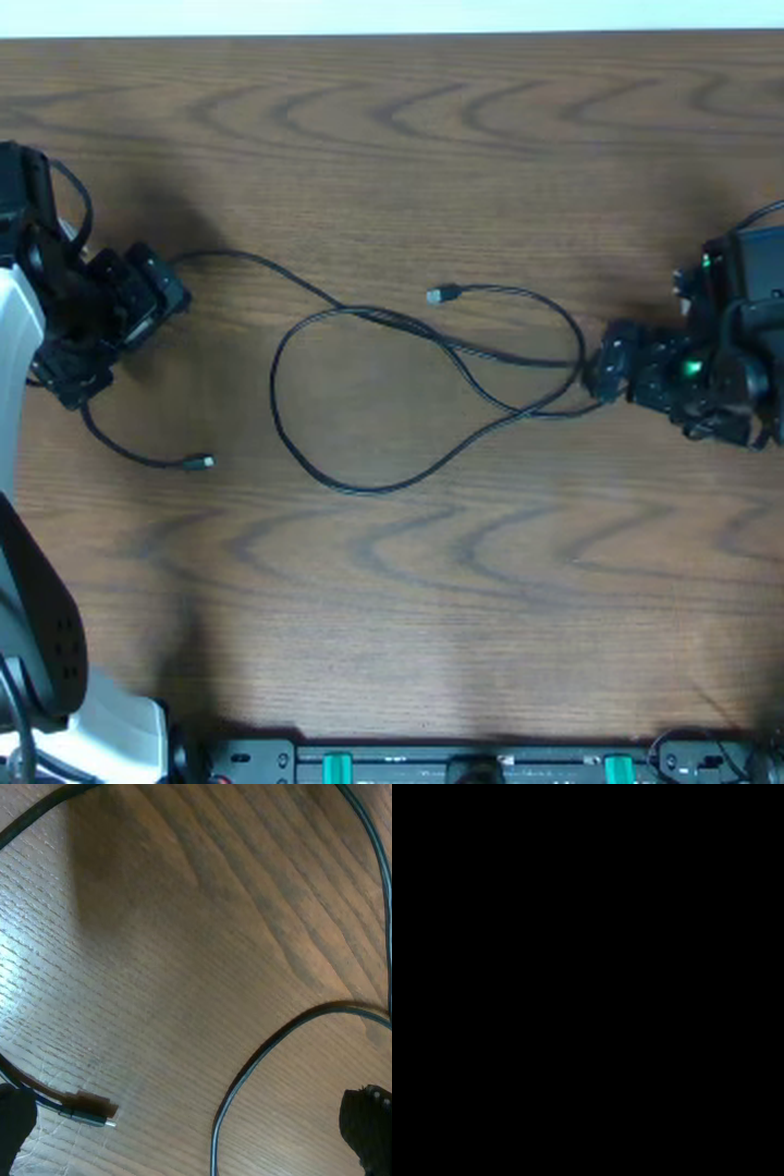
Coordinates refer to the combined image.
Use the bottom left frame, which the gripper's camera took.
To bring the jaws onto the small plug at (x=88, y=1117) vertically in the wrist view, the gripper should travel 3.6 inches down.
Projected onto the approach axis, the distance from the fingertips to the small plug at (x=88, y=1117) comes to 3.1 inches.
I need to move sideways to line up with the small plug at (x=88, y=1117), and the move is 2.3 inches left.
